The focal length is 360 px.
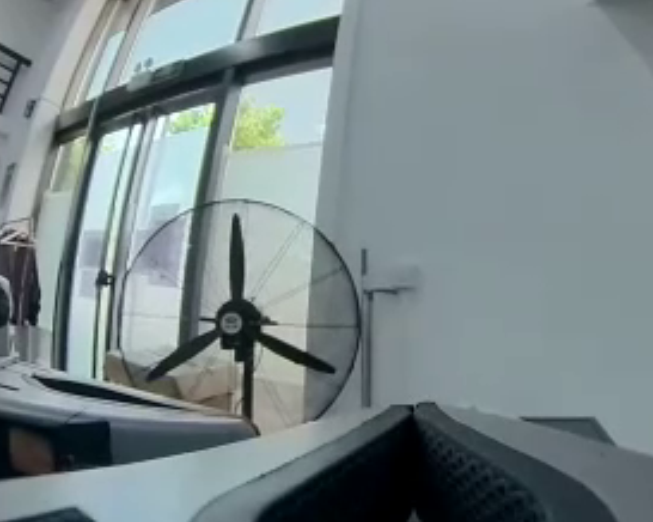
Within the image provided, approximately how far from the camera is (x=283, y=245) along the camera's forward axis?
1403 millimetres

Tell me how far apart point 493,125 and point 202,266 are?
1620mm

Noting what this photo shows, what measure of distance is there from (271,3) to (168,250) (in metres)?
1.737

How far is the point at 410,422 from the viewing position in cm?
10.7

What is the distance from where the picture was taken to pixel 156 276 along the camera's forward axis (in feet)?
7.352

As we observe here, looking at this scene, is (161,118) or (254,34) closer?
(254,34)

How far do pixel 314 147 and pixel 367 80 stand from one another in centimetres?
50.3

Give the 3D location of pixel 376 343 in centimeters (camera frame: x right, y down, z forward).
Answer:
(16.7, 28.8, 125.1)

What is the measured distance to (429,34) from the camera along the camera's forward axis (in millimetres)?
1293

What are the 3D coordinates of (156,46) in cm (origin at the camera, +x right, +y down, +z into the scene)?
(-151.5, -173.3, 276.9)

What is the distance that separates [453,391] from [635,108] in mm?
1192

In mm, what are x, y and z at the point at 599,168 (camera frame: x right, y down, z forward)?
(895, -300, 957)

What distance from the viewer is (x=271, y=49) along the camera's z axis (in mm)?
1996

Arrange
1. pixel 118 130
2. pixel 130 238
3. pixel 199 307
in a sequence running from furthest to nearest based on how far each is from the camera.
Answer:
pixel 118 130 > pixel 130 238 > pixel 199 307

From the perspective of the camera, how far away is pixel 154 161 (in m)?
2.443

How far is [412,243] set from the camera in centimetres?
123.0

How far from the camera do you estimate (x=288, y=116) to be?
193.6 centimetres

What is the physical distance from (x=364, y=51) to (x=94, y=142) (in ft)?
8.371

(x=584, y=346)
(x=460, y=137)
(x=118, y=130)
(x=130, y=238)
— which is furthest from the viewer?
(x=118, y=130)

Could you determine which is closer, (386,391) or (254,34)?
(386,391)

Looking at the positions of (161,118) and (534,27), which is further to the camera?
(161,118)

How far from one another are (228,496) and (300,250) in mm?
1286

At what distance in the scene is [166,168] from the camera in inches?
93.17
